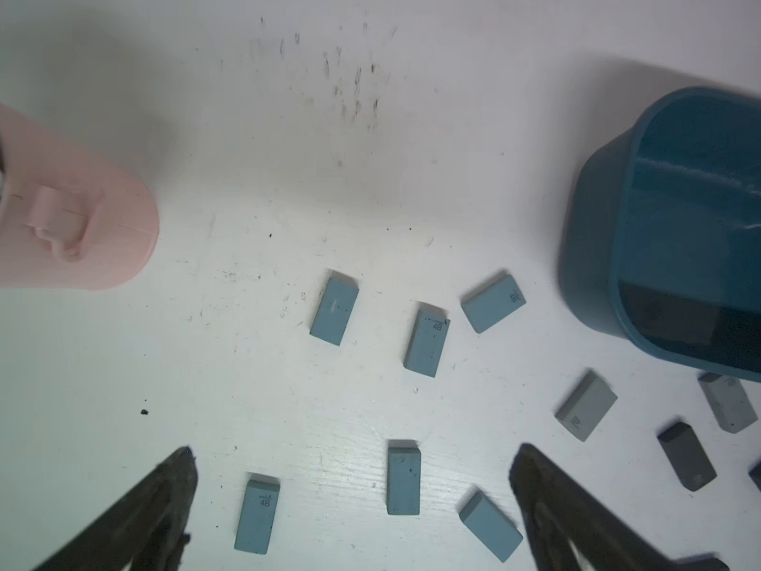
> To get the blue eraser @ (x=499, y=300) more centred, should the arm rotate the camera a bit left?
No
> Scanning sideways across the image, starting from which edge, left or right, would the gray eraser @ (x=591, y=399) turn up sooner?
Right
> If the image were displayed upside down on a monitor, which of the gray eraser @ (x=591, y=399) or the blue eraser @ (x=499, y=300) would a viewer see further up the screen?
The gray eraser
